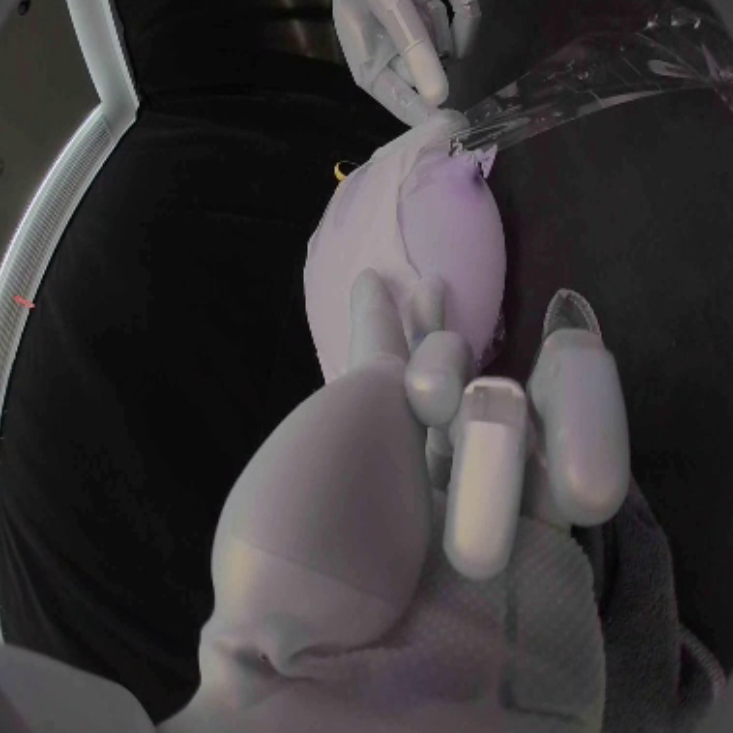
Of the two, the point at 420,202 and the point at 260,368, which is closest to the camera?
point at 420,202

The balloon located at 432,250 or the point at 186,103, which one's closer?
balloon located at 432,250

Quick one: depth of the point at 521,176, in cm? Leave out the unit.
16.7

